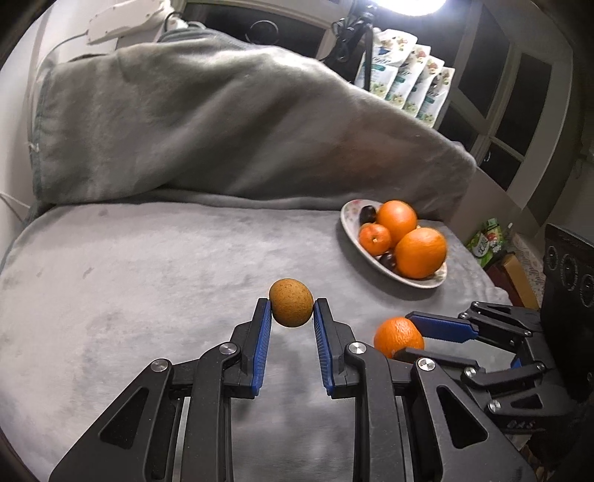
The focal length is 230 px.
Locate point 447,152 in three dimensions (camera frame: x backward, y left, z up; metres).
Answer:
(-0.352, -0.310, 0.188)

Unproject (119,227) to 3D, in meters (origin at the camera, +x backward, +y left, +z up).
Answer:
(-0.202, 0.195, 0.022)

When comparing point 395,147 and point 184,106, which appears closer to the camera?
point 184,106

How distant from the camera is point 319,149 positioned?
277 mm

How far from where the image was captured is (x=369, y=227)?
0.274 meters

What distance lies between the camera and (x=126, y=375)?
0.359 ft

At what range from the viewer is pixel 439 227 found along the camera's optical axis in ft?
1.492

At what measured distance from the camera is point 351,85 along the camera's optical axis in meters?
0.241

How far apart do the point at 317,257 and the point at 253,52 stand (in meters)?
0.256

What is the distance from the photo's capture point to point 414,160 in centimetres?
34.6

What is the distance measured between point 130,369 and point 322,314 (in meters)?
0.142

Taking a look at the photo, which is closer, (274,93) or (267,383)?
(267,383)

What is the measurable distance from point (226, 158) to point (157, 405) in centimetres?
26.7

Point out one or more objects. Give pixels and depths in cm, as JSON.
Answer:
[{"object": "tall bulge", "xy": [223, 122], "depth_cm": 21.3}, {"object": "grey blanket", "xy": [149, 259], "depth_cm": 18.9}, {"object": "mandarin", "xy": [398, 336], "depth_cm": 12.3}, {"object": "small brown fruit", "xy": [290, 302], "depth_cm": 11.6}]

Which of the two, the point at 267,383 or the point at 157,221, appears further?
the point at 157,221

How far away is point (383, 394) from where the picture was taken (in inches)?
2.14

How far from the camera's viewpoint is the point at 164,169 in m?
0.222

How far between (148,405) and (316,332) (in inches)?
3.17
